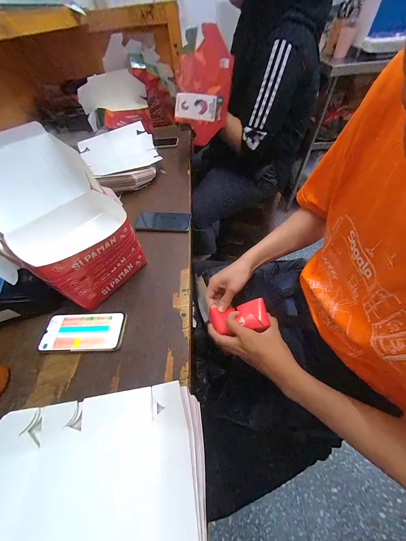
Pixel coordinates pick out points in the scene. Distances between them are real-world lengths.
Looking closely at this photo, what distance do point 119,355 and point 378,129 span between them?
20.22 inches

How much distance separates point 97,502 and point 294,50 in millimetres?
1086

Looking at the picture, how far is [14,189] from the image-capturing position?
0.39m

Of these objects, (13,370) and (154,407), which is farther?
(13,370)

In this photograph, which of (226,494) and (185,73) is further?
(185,73)

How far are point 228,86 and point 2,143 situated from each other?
2.002ft

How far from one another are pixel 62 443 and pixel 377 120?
60.8 centimetres

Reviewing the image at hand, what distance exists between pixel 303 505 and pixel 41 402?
1.07 m

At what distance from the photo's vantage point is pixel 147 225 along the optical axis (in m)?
0.56

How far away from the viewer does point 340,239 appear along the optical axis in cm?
30.6

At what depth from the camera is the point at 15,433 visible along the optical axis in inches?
11.08

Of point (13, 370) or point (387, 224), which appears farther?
point (13, 370)

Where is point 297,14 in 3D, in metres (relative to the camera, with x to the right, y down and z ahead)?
(0.252, -0.684, 0.500)

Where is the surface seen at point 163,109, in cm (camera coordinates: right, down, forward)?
(-19.7, -80.8, 94.0)

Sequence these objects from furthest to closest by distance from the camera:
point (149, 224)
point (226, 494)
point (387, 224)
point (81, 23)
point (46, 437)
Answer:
point (81, 23) → point (149, 224) → point (226, 494) → point (46, 437) → point (387, 224)

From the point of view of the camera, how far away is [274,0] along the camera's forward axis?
1.646 ft

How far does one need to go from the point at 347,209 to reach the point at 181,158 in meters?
0.74

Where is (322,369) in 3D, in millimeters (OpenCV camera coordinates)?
(257, 215, 405)

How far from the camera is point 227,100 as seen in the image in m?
0.60

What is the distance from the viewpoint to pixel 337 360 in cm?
40.2

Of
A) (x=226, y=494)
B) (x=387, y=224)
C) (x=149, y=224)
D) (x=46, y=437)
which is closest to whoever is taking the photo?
(x=387, y=224)

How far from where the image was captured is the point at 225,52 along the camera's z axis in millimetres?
639

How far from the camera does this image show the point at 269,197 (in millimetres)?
952
